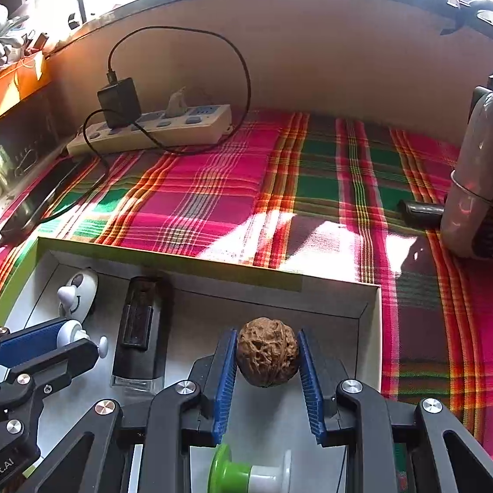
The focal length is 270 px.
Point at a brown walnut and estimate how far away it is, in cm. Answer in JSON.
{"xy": [266, 350], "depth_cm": 10.3}
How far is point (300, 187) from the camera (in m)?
0.225
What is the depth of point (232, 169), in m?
0.246
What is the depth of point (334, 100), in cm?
31.5
